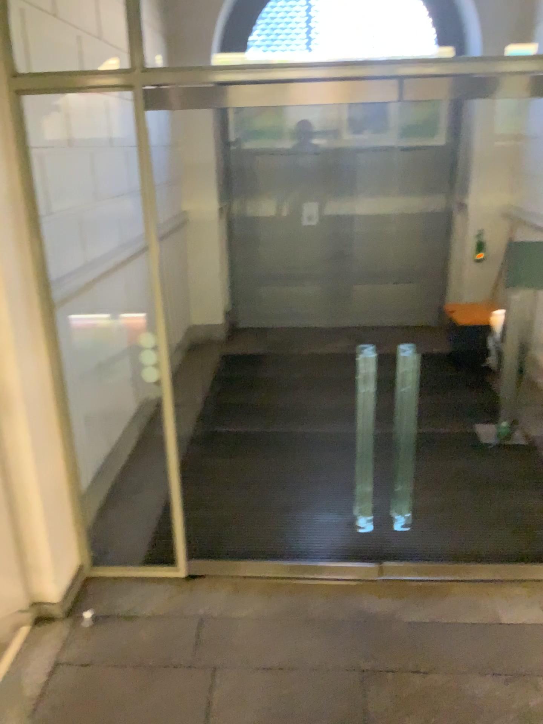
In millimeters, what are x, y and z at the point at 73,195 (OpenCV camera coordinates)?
(-1313, -1061, 4051)

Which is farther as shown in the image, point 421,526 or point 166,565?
point 421,526

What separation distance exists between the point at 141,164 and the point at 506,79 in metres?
1.84

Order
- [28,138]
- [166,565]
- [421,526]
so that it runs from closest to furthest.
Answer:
[28,138], [166,565], [421,526]

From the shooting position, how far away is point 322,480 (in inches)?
196

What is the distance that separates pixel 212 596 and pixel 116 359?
6.83 ft

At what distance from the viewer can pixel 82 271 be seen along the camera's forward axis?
4246 millimetres

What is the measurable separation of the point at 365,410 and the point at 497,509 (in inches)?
66.3

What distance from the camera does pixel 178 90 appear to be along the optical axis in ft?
9.76

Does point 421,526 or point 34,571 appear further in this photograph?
point 421,526

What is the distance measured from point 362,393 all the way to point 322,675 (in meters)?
1.50

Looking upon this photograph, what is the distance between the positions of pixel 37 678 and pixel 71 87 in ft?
8.49

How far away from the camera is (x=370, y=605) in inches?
143

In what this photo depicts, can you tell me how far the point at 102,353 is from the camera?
4.68 m

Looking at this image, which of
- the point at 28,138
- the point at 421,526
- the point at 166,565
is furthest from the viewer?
the point at 421,526

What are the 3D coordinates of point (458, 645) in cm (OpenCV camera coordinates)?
(103, 159, 332)

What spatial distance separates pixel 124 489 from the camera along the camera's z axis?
16.0 feet

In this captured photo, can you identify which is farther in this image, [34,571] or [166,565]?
[166,565]

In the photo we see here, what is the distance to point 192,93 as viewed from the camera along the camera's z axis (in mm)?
2979

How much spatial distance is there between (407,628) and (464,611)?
37 centimetres

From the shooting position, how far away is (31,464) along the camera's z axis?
335 cm

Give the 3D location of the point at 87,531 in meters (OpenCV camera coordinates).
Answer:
(-1.29, 1.26, 4.29)

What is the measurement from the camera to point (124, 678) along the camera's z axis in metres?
3.16
